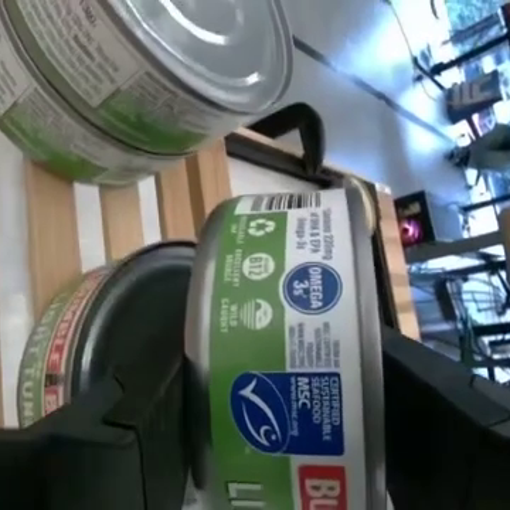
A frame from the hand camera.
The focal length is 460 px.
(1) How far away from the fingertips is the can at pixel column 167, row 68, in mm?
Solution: I'd put it at 68 millimeters.
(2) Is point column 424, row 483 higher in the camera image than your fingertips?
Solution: No.
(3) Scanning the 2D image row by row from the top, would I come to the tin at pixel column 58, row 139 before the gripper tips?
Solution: Yes.
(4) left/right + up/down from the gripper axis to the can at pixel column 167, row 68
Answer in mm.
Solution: Move 25 millimeters to the left and 61 millimeters up.
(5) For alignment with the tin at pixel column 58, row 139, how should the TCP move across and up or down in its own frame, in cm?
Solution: The in-plane displacement from the gripper axis to the tin at pixel column 58, row 139 amounts to 6.0 centimeters to the left and 4.3 centimeters up.
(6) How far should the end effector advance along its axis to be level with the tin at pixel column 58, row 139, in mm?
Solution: Roughly 39 millimeters ahead of the tips.
